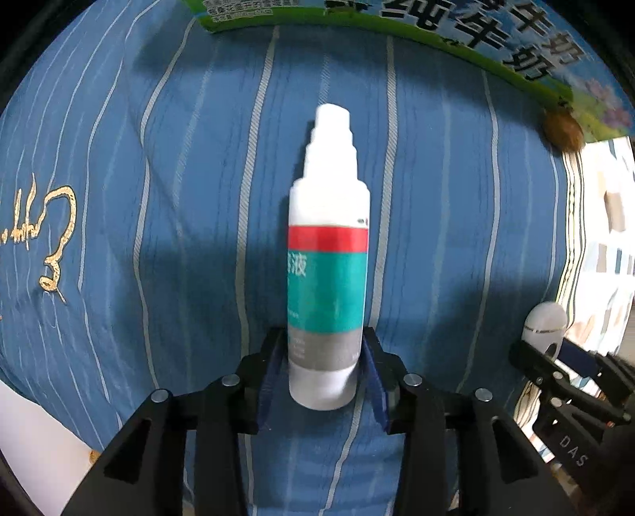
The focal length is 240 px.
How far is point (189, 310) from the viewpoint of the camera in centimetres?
10.0

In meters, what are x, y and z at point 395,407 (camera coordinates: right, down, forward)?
(0.024, 0.043, 0.065)

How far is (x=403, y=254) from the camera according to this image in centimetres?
9.7

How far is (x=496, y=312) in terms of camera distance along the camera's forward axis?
0.338 feet

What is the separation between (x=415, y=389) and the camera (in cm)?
6.8

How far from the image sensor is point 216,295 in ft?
0.325

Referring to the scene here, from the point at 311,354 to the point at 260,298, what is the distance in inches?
1.25

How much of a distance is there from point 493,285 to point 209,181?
0.462ft

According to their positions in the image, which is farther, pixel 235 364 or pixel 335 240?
pixel 235 364

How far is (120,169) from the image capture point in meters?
0.087

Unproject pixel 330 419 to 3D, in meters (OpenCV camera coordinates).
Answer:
(0.006, 0.082, 0.115)

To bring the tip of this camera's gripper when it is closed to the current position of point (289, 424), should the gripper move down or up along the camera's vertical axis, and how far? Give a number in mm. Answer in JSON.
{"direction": "down", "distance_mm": 51}

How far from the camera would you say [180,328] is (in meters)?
0.101

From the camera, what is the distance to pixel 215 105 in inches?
3.31

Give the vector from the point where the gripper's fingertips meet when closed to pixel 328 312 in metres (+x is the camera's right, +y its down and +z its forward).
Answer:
(0.004, -0.020, -0.045)

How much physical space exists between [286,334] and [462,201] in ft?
0.327

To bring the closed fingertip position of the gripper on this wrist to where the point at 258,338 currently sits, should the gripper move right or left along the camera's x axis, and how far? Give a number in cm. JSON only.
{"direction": "left", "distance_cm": 2.7}

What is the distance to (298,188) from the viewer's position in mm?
82

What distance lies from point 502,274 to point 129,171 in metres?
0.196

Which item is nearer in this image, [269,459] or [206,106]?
[206,106]

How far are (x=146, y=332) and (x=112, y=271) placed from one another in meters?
0.038

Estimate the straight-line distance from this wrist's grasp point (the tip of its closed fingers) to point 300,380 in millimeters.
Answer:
38

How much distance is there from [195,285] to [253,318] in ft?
0.098

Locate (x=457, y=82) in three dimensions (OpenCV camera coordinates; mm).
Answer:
(71, -96, 82)

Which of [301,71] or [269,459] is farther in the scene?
[269,459]
